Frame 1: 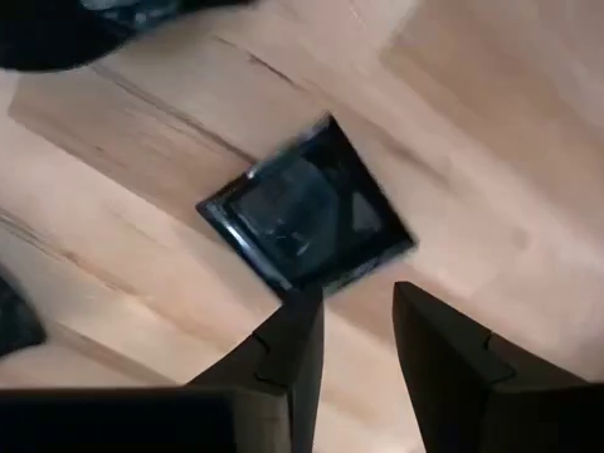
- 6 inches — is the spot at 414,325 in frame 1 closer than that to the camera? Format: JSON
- {"value": true}
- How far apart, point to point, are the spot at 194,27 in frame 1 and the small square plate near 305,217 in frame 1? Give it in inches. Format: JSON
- {"value_in": 3.1}
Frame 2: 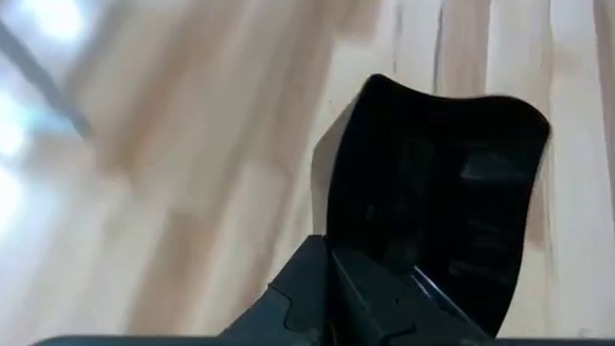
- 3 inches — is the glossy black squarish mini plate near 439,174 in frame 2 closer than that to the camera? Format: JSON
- {"value": false}
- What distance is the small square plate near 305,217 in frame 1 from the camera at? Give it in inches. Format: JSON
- {"value_in": 6.4}
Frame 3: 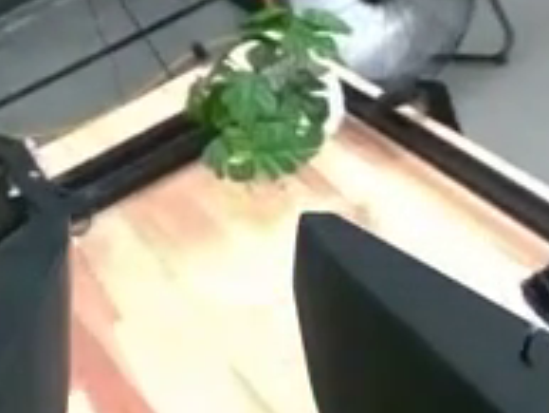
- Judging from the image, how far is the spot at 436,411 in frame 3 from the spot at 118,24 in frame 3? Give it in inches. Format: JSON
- {"value_in": 138.1}
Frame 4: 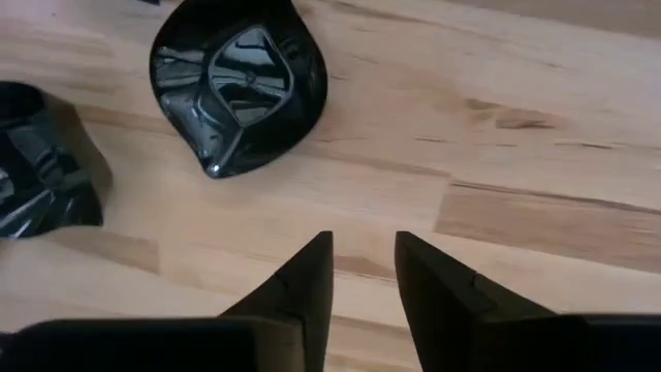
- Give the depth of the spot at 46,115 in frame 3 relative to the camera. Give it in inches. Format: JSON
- {"value_in": 118.9}
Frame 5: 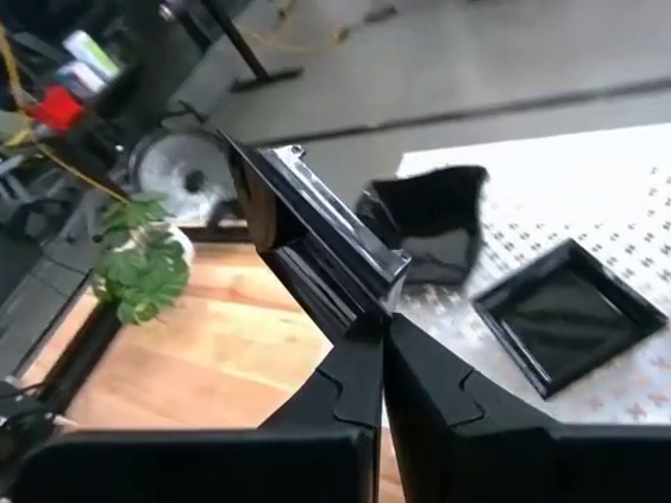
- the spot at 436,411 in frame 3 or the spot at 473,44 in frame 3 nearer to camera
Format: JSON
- {"value": "spot at 436,411 in frame 3"}
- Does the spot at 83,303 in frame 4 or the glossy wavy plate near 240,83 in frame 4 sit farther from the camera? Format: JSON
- {"value": "spot at 83,303 in frame 4"}
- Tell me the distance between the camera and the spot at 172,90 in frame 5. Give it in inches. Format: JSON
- {"value_in": 148.6}
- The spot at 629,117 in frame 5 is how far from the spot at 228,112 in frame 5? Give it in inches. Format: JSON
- {"value_in": 100.4}
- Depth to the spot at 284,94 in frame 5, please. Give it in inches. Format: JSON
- {"value_in": 117.5}
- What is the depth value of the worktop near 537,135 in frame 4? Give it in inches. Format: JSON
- {"value_in": 7.6}
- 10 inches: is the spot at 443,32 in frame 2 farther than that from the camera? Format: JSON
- {"value": true}
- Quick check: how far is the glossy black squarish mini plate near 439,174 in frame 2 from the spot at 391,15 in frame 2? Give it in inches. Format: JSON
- {"value_in": 11.4}
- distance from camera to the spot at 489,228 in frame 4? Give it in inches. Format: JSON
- {"value_in": 8.6}
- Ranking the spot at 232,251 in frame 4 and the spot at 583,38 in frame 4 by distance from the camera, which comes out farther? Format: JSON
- {"value": "spot at 232,251 in frame 4"}
